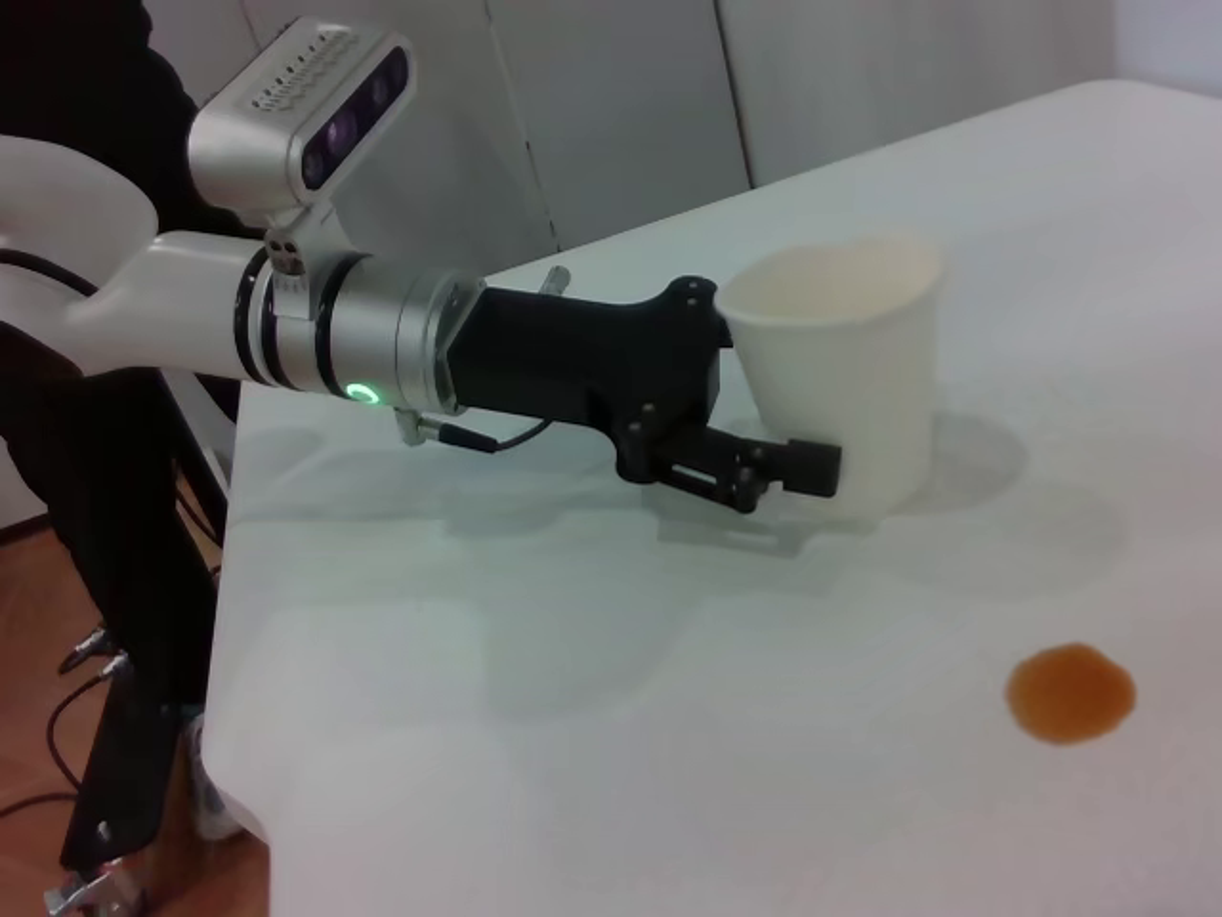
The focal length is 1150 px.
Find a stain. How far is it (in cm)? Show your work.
Position in the image: (1070, 694)
Endpoints: (1011, 711), (1128, 676)
Size in the image = sqrt((1128 - 1011)^2 + (711 - 676)^2) = 122 px
Actual size: about 3.3 cm
Distance = focal length * actual size / size in the image = 1150 * 3.3 / 122 = 31.1 cm
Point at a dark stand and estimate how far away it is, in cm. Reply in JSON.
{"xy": [115, 767], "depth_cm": 146.3}
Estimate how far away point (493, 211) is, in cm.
205.7
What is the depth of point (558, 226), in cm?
208.8
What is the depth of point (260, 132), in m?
0.34
